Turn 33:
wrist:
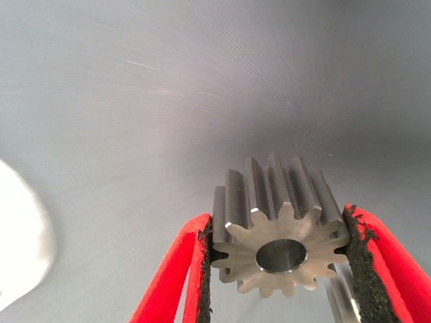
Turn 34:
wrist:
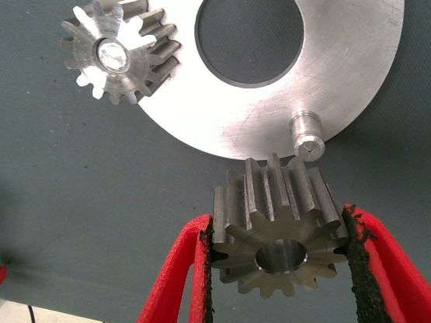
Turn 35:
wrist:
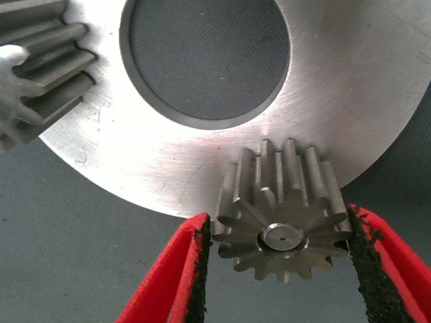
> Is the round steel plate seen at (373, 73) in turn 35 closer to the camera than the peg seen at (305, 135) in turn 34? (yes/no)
yes
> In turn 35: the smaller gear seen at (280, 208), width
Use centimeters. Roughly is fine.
4
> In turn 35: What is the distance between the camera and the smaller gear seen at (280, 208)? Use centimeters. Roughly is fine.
8
